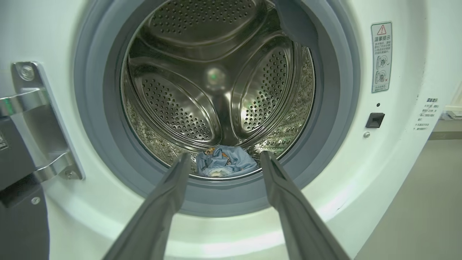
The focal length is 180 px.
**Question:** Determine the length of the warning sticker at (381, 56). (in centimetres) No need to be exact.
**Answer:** 8 centimetres

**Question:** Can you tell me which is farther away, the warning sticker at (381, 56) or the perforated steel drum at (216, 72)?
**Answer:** the perforated steel drum

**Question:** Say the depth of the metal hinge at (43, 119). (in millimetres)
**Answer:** 162 millimetres

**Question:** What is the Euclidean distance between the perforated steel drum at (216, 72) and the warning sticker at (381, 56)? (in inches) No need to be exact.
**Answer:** 14 inches

